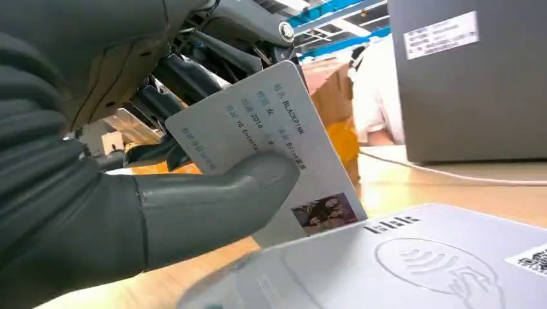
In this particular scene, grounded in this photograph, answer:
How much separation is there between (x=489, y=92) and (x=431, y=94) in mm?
58

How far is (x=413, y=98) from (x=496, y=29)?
10.4 centimetres

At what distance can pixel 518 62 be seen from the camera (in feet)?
0.958

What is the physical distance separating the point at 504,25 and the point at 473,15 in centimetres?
3.2

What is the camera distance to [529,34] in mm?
282

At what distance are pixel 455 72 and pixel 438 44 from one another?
0.123ft

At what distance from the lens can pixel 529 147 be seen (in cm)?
30.6

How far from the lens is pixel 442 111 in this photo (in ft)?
1.106

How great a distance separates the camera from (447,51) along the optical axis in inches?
12.55

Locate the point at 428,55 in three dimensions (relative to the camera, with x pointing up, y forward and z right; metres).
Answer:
(0.125, 0.329, 0.177)

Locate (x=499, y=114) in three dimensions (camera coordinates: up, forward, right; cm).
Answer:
(5.1, 31.1, 24.8)

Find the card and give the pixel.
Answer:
(314, 177)

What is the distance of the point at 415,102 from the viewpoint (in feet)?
1.148

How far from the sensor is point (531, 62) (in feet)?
0.942

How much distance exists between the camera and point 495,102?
310 millimetres
